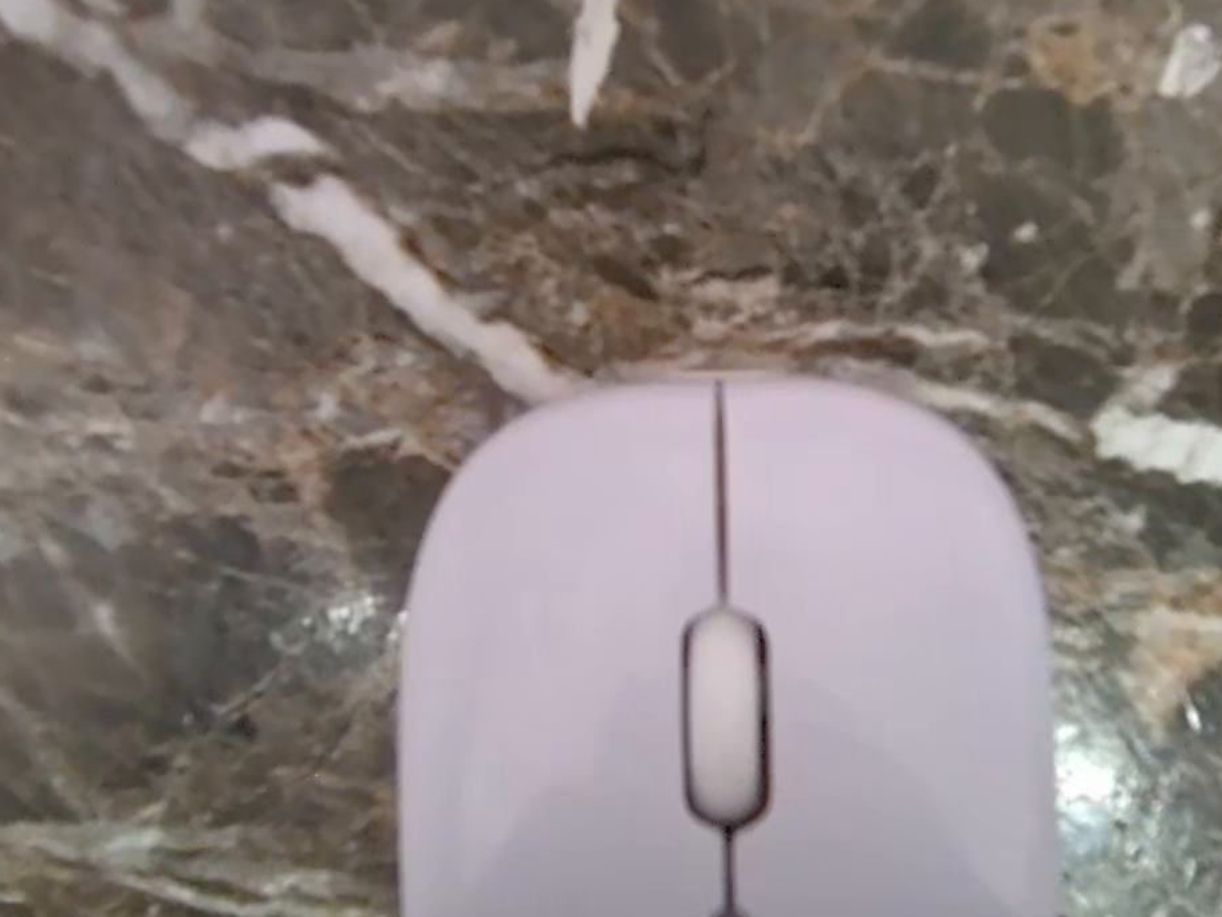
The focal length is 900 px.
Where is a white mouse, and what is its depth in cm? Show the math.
Position in the image: (733, 830)
Edge pixels: (401, 817), (1055, 817)
Size in pixels = 1055 - 401 = 654 px
Real size ≈ 5.6 cm
Depth = focal length × real size / size in pixels = 900 × 5.6 / 654 = 7.7 cm
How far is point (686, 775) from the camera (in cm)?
7.4
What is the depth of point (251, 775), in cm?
10.0
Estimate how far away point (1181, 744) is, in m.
0.10
